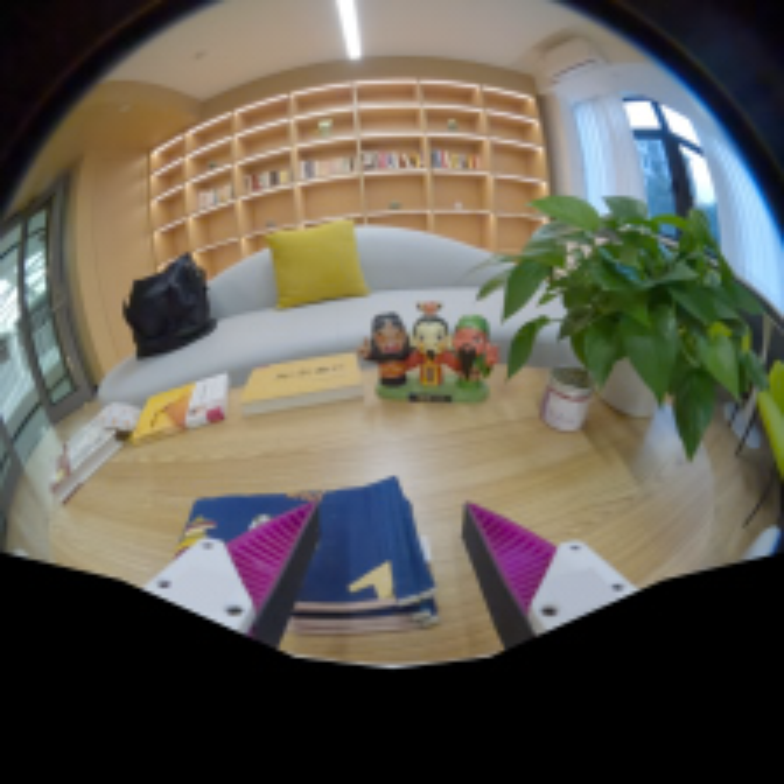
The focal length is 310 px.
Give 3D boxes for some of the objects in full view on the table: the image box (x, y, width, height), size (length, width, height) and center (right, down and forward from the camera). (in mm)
1. dark blue book: [294, 476, 140, 136], [132, 112, 17], [-29, 139, 255] mm

